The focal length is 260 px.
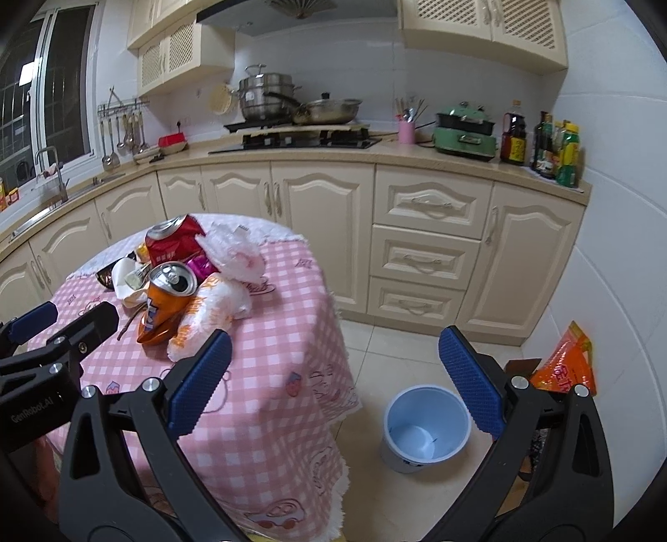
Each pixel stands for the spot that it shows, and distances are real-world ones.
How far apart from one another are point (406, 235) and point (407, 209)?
0.101 metres

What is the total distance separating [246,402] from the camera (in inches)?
7.39

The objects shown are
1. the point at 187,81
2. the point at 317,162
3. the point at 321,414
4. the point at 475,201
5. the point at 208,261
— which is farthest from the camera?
the point at 187,81

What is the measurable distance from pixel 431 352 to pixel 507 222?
651 mm

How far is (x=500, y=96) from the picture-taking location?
930 millimetres

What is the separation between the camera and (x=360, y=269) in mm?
1055

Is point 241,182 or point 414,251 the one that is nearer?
point 414,251

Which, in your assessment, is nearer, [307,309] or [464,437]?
[307,309]

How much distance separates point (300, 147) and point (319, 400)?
0.885m

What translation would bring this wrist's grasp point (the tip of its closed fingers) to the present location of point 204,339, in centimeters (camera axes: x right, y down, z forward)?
(-12.1, 4.0, 7.6)

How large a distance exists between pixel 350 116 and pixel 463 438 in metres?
1.246

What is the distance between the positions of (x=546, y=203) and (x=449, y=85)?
786mm

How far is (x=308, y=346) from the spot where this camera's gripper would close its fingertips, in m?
0.141

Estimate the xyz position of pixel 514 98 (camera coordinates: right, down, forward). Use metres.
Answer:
(0.929, -0.821, 0.904)

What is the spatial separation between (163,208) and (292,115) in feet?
3.055

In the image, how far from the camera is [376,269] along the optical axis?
1026 mm

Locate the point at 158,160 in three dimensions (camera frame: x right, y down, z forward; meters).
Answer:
(-1.167, -0.630, 1.314)

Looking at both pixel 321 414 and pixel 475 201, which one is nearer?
pixel 321 414

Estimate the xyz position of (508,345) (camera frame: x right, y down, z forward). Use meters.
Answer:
(0.860, 0.440, 1.013)

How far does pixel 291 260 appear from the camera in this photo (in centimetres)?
38.7

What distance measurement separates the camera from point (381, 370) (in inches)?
39.10

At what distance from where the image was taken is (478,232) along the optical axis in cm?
80.8

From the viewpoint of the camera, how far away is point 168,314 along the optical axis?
0.212m

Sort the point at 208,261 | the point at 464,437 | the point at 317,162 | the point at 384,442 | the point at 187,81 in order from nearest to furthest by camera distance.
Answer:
the point at 208,261 < the point at 464,437 < the point at 384,442 < the point at 317,162 < the point at 187,81

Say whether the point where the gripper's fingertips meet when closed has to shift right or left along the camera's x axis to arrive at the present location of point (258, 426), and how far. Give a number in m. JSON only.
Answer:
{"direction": "left", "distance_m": 0.067}

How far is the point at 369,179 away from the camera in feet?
2.797

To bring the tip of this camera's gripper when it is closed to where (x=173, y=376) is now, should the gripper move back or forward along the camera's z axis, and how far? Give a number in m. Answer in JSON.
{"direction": "back", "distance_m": 0.058}
